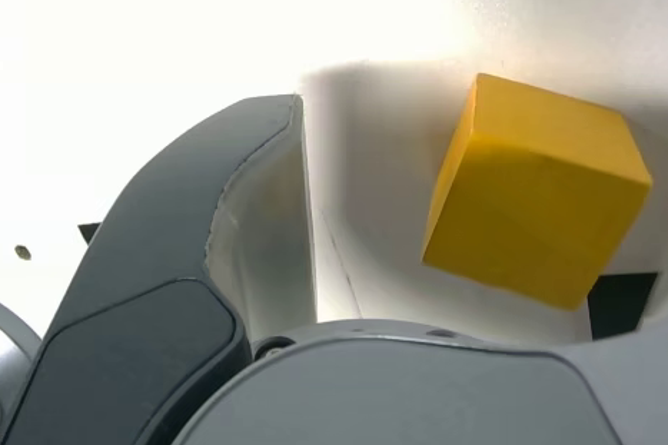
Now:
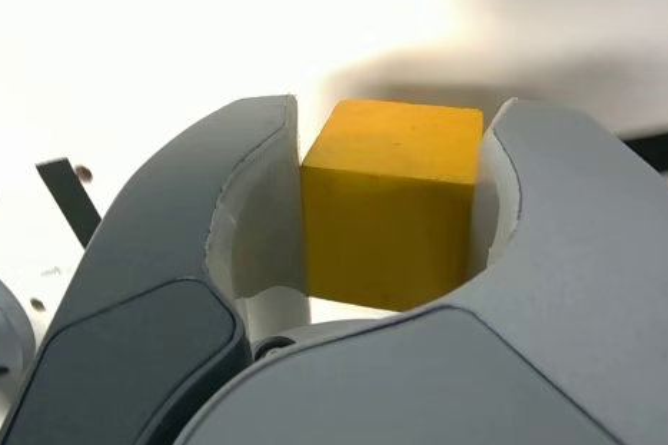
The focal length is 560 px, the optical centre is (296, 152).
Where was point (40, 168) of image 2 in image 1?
[83, 228]
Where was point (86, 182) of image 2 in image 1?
hidden
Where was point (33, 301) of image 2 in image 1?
hidden
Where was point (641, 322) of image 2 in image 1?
out of view
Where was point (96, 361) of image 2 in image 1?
on the gripper
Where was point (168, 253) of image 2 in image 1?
on the gripper
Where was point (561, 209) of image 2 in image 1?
out of view
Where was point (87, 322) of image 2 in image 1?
on the gripper
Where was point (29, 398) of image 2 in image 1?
on the gripper
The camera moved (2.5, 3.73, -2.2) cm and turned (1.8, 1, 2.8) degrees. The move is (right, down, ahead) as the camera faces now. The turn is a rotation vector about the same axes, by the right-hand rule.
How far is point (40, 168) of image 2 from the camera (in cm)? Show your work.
Match in image 1: (83, 228)
Lens distortion: small
With the camera's turn undone = (83, 228) rotated by (-1.8, -1, -2.8) degrees = (75, 257)
Parallax in y = 257 - 168 = 89 px
Pixels from centre = 257 - 152 = 105 px
Depth = (focal length · move down - pixels from centre · move ahead) / parallax = (560 · 3.73 - 105 · (-2.2)) / 89 = (2088.8 - (-231)) / 89 = 2319.8 / 89 = 26.1 cm
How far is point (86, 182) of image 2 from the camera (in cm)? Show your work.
Match in image 1: hidden, so can't triangulate
Depth ≈ 25.5 cm
